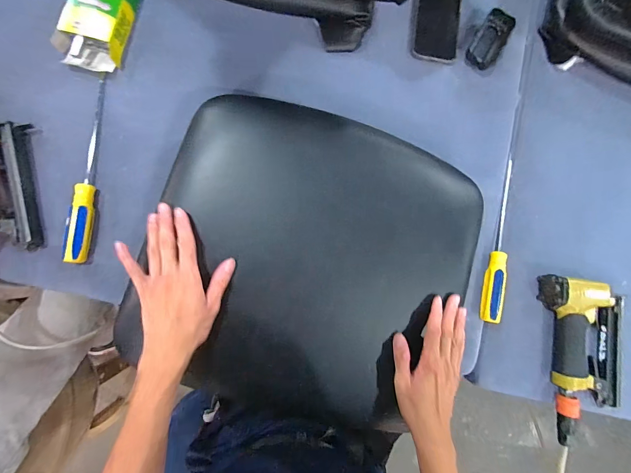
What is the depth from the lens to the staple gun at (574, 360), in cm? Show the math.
Edge pixels: (540, 275), (566, 447)
Actual size across the view: about 27.9 cm
Apparent size = sqrt((566 - 540)^2 + (447 - 275)^2) = 174 px
Focal length: about 300 px
Depth = focal length * actual size / apparent size = 300 * 27.9 / 174 = 48.1 cm
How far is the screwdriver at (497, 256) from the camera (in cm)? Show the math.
Edge pixels: (509, 158), (489, 323)
Actual size across the view: about 27.5 cm
Apparent size = sqrt((509 - 489)^2 + (323 - 158)^2) = 166 px
Depth = focal length * actual size / apparent size = 300 * 27.5 / 166 = 49.7 cm
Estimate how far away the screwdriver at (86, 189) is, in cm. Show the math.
Edge pixels: (102, 74), (74, 264)
Actual size across the view: about 28.5 cm
Apparent size = sqrt((102 - 74)^2 + (264 - 74)^2) = 192 px
Depth = focal length * actual size / apparent size = 300 * 28.5 / 192 = 44.5 cm
